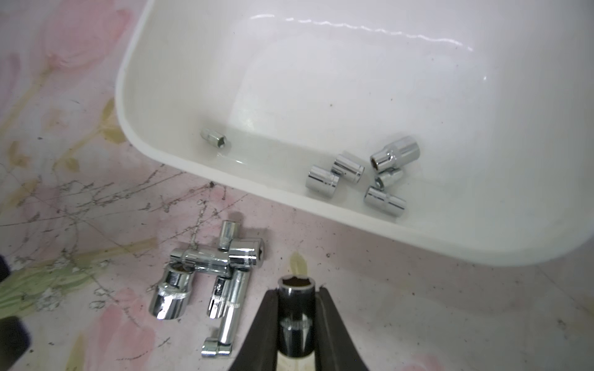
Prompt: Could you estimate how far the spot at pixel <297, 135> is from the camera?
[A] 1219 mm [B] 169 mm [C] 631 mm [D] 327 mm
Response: B

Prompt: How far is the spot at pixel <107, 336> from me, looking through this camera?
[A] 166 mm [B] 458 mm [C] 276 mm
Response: A

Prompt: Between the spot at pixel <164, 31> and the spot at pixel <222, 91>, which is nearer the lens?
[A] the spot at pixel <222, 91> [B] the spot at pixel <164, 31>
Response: B

